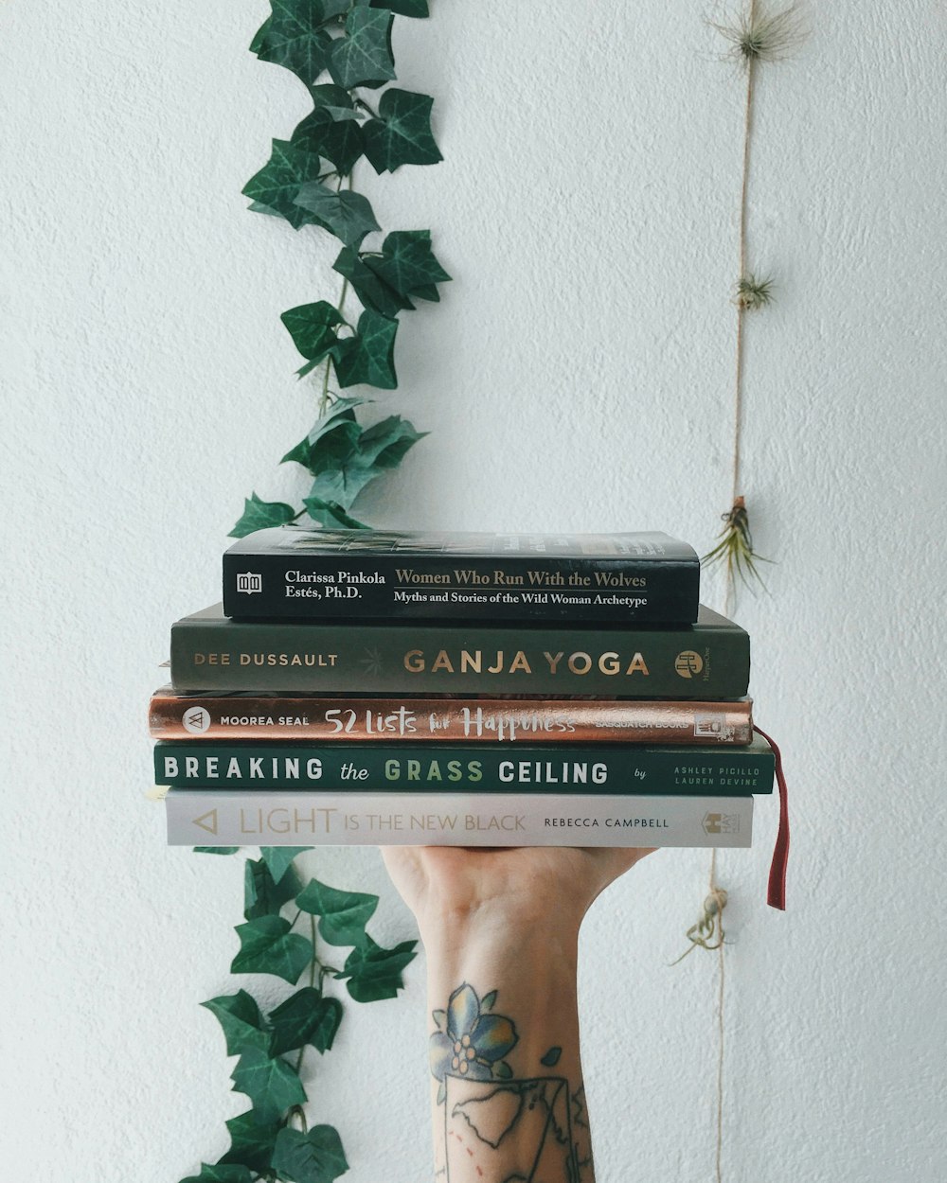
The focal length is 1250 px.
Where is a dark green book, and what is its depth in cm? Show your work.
Position in the image: (468, 769)
Opposite edges: (155, 765), (771, 769)
Size in the image = √((771 − 155)² + (769 − 765)²) = 616 px
True size ≈ 22.5 cm
Distance from the camera = focal length × true size ÷ size in the image = 1250 × 22.5 ÷ 616 = 45.7 cm
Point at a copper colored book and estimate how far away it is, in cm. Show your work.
Position in the image: (443, 719)
Opposite edges: (150, 715), (751, 724)
Size in the image = √((751 − 150)² + (724 − 715)²) = 601 px
True size ≈ 21.9 cm
Distance from the camera = focal length × true size ÷ size in the image = 1250 × 21.9 ÷ 601 = 45.5 cm
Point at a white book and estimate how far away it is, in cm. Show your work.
Position in the image: (454, 818)
Opposite edges: (169, 818), (752, 818)
Size in the image = 752 − 169 = 583 px
True size ≈ 21.3 cm
Distance from the camera = focal length × true size ÷ size in the image = 1250 × 21.3 ÷ 583 = 45.7 cm
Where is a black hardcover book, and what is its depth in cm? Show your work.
Position in the image: (459, 657)
Opposite edges: (170, 652), (748, 662)
Size in the image = √((748 − 170)² + (662 − 652)²) = 578 px
True size ≈ 20.7 cm
Distance from the camera = focal length × true size ÷ size in the image = 1250 × 20.7 ÷ 578 = 44.8 cm
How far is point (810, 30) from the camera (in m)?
0.63
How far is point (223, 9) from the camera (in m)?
0.64
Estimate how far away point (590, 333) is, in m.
0.65
